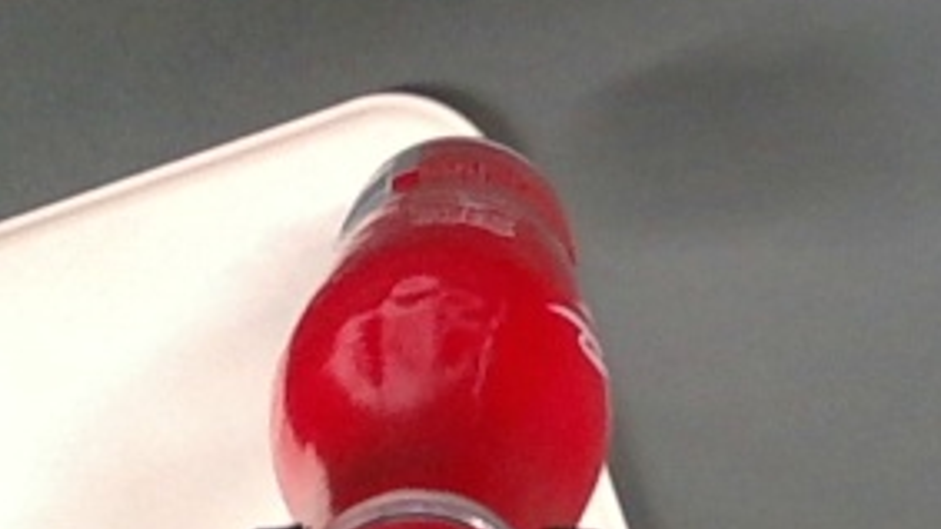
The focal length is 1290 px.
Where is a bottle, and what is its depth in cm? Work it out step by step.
Location: (443, 380)
Endpoints: (280, 487), (589, 491)
Size in the image = sqrt((589 - 280)^2 + (491 - 487)^2) = 309 px
Physical size ≈ 4.1 cm
Distance = focal length * physical size / size in the image = 1290 * 4.1 / 309 = 17.1 cm
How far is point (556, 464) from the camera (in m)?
0.164
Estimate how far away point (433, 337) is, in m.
0.167
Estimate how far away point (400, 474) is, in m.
0.150
